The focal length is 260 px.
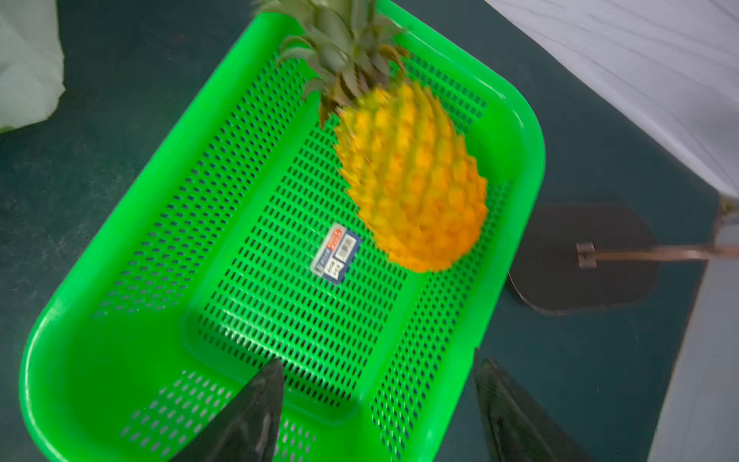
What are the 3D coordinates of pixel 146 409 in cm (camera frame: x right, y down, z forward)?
(-17.5, 12.9, 19.6)

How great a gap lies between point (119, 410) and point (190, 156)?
17.7 cm

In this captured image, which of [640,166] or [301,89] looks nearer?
[301,89]

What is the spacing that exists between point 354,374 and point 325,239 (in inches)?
5.46

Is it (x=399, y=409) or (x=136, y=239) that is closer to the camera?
(x=136, y=239)

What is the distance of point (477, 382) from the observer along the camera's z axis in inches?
3.54

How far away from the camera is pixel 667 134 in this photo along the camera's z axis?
39.2cm

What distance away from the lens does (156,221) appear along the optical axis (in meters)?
0.192

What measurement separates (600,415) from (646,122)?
39.9 centimetres

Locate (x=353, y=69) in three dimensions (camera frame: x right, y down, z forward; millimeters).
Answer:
(-18, -109, 194)

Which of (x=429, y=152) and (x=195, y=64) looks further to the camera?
(x=195, y=64)

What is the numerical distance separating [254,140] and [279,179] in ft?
0.167

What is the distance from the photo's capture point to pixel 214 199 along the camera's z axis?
0.817ft

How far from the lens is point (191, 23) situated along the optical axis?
30.0 centimetres

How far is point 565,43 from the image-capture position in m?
0.380

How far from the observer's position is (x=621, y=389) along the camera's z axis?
0.335 m

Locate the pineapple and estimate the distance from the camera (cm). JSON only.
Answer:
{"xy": [412, 180], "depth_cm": 19.0}

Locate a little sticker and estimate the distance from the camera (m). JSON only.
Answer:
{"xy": [336, 253], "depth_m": 0.288}

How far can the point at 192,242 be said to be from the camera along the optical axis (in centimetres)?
23.6
